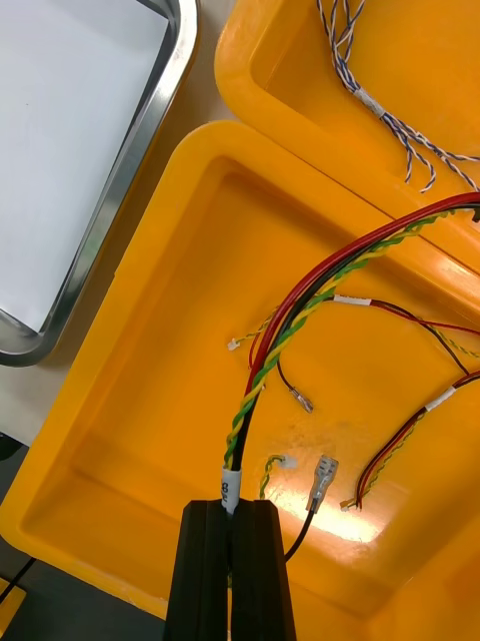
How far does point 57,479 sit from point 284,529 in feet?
0.612

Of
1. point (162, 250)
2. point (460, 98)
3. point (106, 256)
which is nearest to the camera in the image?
point (162, 250)

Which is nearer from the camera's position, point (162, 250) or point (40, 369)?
point (162, 250)

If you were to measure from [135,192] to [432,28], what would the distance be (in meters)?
0.191

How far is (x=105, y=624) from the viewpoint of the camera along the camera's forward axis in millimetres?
1285

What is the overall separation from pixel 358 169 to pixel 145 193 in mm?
139

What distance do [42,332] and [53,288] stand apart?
31 mm

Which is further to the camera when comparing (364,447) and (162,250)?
(364,447)

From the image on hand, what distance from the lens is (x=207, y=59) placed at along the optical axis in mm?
227

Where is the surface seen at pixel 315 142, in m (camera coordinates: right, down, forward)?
(0.037, -0.078, 0.174)

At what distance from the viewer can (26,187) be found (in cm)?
25.2

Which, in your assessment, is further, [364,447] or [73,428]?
[364,447]

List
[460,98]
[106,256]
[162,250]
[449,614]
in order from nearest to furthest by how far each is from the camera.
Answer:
[162,250]
[460,98]
[106,256]
[449,614]

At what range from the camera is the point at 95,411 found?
0.983ft

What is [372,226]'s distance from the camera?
0.183 m

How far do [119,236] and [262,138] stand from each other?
12.8cm

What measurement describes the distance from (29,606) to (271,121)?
1.663 metres

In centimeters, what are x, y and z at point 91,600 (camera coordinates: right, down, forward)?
(-45.1, 90.2, 125.6)

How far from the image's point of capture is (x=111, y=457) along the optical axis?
316 mm

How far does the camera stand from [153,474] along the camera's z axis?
319mm

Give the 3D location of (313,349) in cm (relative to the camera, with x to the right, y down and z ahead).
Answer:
(5.6, 2.0, 27.2)

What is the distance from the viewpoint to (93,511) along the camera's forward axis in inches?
11.96

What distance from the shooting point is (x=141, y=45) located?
0.727 ft
